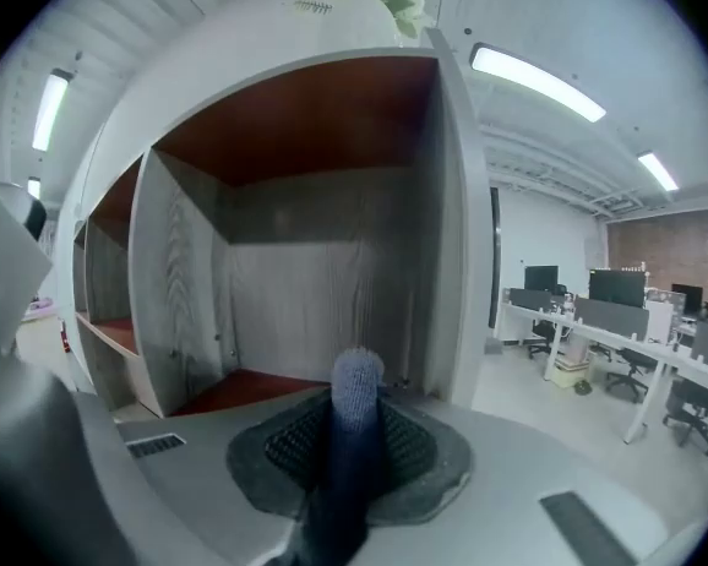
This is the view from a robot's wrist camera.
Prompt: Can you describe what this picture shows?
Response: A wide-angle wrist view shows a gripper in front of an empty wood-grain cubby with red-brown surfaces, with office desks, monitors and chairs off to the right.

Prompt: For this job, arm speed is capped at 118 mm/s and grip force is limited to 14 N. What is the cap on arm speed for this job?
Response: The arm speed is capped at 118 mm/s.

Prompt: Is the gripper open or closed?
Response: It looks closed

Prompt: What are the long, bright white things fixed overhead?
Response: Ceiling lights

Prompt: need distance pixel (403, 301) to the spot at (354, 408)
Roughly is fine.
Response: 14 cm

